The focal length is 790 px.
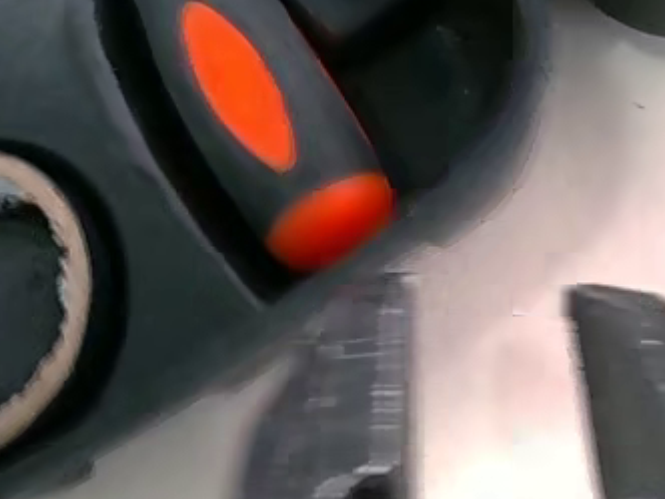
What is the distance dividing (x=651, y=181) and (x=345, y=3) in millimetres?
62

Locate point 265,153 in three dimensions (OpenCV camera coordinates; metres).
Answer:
(-0.010, -0.015, 0.127)

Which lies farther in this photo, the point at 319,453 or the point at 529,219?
the point at 529,219

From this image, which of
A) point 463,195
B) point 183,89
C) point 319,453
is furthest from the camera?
point 183,89

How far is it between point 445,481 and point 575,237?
48mm

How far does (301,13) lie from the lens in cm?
14.5

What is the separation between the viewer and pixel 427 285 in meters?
0.143

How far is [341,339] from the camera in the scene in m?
0.092

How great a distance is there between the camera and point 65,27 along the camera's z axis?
0.145 metres

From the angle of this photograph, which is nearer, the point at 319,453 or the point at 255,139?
the point at 319,453

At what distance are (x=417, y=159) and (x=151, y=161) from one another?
0.044 metres

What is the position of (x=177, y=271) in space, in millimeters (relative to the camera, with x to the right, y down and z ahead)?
(-24, 3, 131)

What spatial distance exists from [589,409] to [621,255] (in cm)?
5.1

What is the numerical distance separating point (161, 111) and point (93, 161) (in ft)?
0.049

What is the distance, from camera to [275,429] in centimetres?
7.9

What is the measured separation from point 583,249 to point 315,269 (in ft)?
0.155

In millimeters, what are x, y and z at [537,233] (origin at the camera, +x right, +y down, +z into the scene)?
(37, -3, 138)

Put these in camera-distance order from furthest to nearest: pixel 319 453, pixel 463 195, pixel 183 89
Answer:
1. pixel 183 89
2. pixel 463 195
3. pixel 319 453

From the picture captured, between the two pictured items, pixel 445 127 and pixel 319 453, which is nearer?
pixel 319 453

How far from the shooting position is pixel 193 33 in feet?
0.444

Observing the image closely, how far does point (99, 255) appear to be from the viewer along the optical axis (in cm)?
13.4

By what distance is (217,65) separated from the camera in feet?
0.435

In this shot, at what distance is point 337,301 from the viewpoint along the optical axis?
107 millimetres
